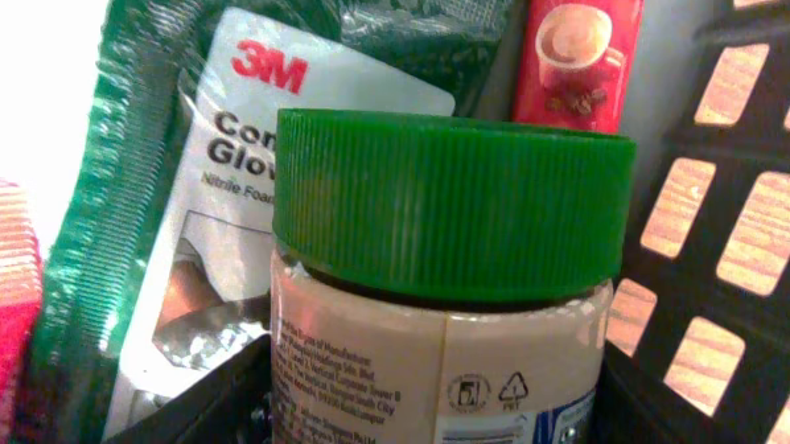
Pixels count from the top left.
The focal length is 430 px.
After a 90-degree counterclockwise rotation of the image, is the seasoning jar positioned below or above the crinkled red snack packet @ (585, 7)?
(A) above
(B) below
(B)
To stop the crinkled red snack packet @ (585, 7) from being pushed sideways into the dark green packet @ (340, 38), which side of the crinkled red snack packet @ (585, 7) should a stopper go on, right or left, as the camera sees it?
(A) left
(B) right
(A)
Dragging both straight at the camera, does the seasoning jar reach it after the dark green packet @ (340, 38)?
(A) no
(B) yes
(A)
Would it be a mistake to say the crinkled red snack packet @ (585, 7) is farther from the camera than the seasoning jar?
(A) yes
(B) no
(B)
